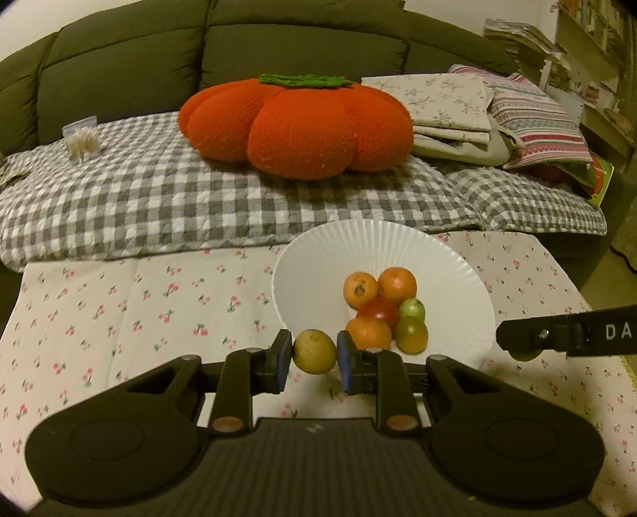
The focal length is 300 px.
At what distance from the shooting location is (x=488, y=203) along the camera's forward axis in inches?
18.07

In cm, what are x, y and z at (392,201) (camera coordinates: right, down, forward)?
(10.7, -9.1, 39.2)

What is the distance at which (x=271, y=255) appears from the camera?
340 millimetres

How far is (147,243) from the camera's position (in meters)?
0.310

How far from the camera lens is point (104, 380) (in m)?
0.201

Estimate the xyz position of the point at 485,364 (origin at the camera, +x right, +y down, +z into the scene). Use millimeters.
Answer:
(170, 97, 249)

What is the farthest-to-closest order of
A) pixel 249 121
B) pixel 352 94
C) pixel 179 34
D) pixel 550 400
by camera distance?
pixel 179 34 > pixel 352 94 > pixel 249 121 > pixel 550 400

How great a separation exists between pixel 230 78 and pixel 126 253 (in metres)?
0.617

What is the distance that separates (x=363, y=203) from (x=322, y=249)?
4.35 inches

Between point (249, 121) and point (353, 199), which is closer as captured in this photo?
point (249, 121)

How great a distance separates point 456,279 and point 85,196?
0.471 m

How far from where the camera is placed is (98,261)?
0.301 meters

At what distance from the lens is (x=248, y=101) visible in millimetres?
322

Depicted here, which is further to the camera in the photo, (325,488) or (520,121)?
(520,121)

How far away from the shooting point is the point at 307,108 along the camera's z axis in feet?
1.050

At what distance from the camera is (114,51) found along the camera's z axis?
0.534m

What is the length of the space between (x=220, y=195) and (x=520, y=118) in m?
0.661

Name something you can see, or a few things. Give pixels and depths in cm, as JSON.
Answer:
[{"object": "big red tomato-shaped cushion", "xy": [296, 119], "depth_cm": 31.0}, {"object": "white plate", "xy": [318, 254], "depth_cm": 30.7}, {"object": "small yellow-brown fruit", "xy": [314, 352], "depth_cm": 14.5}, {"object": "grey checked blanket", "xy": [158, 198], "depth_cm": 32.2}, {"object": "dark sofa", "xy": [119, 51], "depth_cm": 53.8}, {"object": "cherry-print cloth", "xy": [139, 318], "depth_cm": 25.8}]
